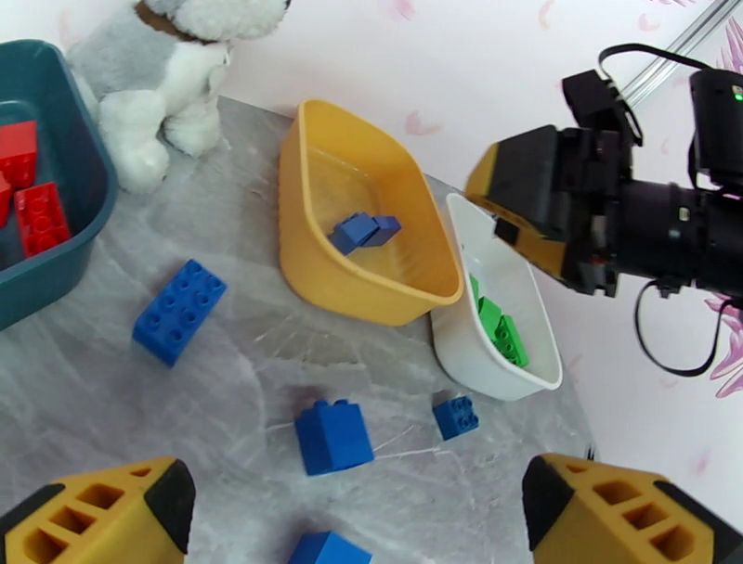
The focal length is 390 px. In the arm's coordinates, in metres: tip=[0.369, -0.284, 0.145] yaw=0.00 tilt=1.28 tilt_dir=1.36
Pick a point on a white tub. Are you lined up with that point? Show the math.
White tub: at (470, 359)
Going straight down, the gripper lands at: (214, 517)
Gap right in the picture ≈ 0.188 m
Gap up in the picture ≈ 0.153 m
Picture right, in the arm's axes = (cos(yaw), sin(yaw)) = (cos(0.00), sin(0.00)) = (1.000, 0.000)
Picture up, in the arm's axes = (-sin(yaw), cos(yaw)) = (0.000, 1.000)
Move = gap right × picture right + gap up × picture up = 0.188 × (1.000, 0.000) + 0.153 × (0.000, 1.000) = (0.188, 0.153) m
Goal = tip + move = (0.369, -0.284) + (0.188, 0.153) = (0.557, -0.131) m
Length of the move = √(0.188² + 0.153²) = 0.242 m
Lined up (within 0.02 m)? 0.242 ≥ 0.02, so no
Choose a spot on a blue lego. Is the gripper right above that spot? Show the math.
Blue lego: at (166, 326)
Going straight down, the gripper lands at: (214, 517)
Gap right in the picture ≈ -0.052 m
Gap up in the picture ≈ 0.095 m
Picture right, in the arm's axes = (cos(yaw), sin(yaw)) = (cos(0.00), sin(0.00)) = (1.000, 0.000)
Picture up, in the arm's axes = (-sin(yaw), cos(yaw)) = (0.000, 1.000)
Move = gap right × picture right + gap up × picture up = -0.052 × (1.000, 0.000) + 0.095 × (0.000, 1.000) = (-0.052, 0.095) m
Goal = tip + move = (0.369, -0.284) + (-0.052, 0.095) = (0.317, -0.189) m
Length of the move = √((-0.052)² + 0.095²) = 0.108 m
Lined up (within 0.02 m)? 0.108 ≥ 0.02, so no
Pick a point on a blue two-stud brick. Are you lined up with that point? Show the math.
Blue two-stud brick: at (455, 416)
Going straight down, the gripper lands at: (214, 517)
Gap right in the picture ≈ 0.182 m
Gap up in the picture ≈ 0.105 m
Picture right, in the arm's axes = (cos(yaw), sin(yaw)) = (cos(0.00), sin(0.00)) = (1.000, 0.000)
Picture up, in the arm's axes = (-sin(yaw), cos(yaw)) = (0.000, 1.000)
Move = gap right × picture right + gap up × picture up = 0.182 × (1.000, 0.000) + 0.105 × (0.000, 1.000) = (0.182, 0.105) m
Goal = tip + move = (0.369, -0.284) + (0.182, 0.105) = (0.551, -0.179) m
Length of the move = √(0.182² + 0.105²) = 0.210 m
Lined up (within 0.02 m)? 0.210 ≥ 0.02, so no
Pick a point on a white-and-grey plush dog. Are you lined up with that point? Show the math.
White-and-grey plush dog: at (150, 69)
Going straight down, the gripper lands at: (214, 517)
Gap right in the picture ≈ -0.144 m
Gap up in the picture ≈ 0.214 m
Picture right, in the arm's axes = (cos(yaw), sin(yaw)) = (cos(0.00), sin(0.00)) = (1.000, 0.000)
Picture up, in the arm's axes = (-sin(yaw), cos(yaw)) = (0.000, 1.000)
Move = gap right × picture right + gap up × picture up = -0.144 × (1.000, 0.000) + 0.214 × (0.000, 1.000) = (-0.144, 0.214) m
Goal = tip + move = (0.369, -0.284) + (-0.144, 0.214) = (0.225, -0.070) m
Length of the move = √((-0.144)² + 0.214²) = 0.258 m
Lined up (within 0.02 m)? 0.258 ≥ 0.02, so no
